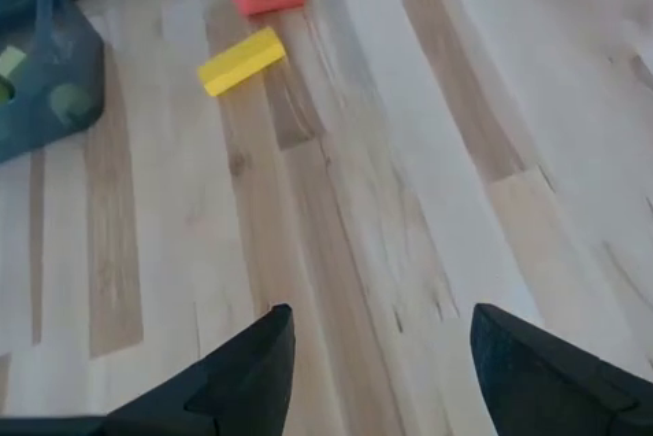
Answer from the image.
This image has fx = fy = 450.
[request] If the hand keeps moving straight where it points, how far until the fingertips are level with the yellow block at (244, 61)? Tell me briefly.
[reply] Around 31.1 centimeters forward.
[request] Find how much the yellow block at (244, 61) is above or below the end effector axis, per the wrist camera. Tell me briefly.
[reply] About 7.4 centimeters up.
[request] Looking down from my wrist, is the yellow block at (244, 61) off to my left? Write 1 for yes and 0 for no.
[reply] 1
